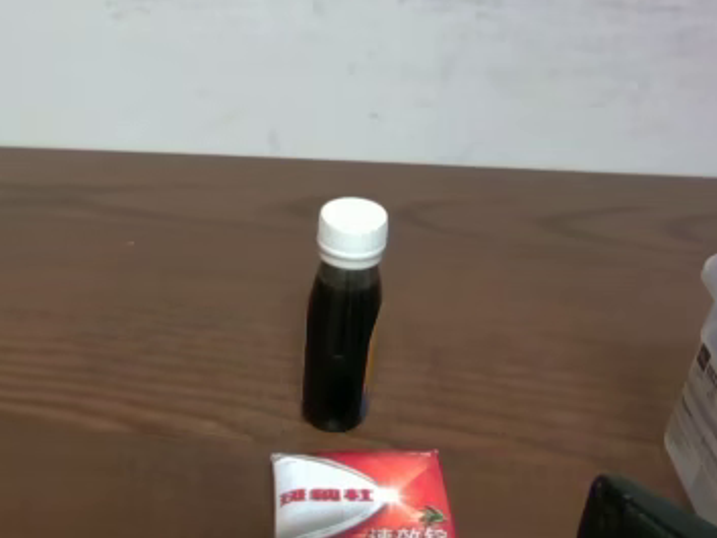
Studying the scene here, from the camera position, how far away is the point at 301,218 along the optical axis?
0.520 m

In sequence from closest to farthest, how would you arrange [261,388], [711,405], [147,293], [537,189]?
1. [711,405]
2. [261,388]
3. [147,293]
4. [537,189]

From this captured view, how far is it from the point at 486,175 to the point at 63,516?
17.90 inches

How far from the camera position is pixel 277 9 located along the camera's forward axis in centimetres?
53.9

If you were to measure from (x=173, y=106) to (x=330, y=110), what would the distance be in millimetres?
141

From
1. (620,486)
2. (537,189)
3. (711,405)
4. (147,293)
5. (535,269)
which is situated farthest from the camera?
(537,189)

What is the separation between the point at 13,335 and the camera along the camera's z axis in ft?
1.215

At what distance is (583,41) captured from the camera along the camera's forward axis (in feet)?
1.838

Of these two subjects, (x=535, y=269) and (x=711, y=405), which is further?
(x=535, y=269)

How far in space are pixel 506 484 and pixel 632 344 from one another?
146 mm

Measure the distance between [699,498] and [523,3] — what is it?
38.6 centimetres

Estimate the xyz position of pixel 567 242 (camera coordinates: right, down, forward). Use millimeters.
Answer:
(150, -19, 513)

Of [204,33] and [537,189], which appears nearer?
[204,33]

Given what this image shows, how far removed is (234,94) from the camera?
22.74 inches

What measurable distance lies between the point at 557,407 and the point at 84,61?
47.3cm

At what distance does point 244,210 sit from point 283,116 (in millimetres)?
112

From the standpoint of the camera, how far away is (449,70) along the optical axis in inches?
22.42

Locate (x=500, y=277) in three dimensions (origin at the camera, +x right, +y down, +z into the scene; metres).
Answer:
(0.094, 0.006, 0.468)

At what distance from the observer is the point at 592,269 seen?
485 millimetres

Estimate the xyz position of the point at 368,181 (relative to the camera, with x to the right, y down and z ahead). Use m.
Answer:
(0.006, -0.076, 0.582)

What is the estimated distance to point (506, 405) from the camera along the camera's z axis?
0.361 metres

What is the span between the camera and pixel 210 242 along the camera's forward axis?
477mm
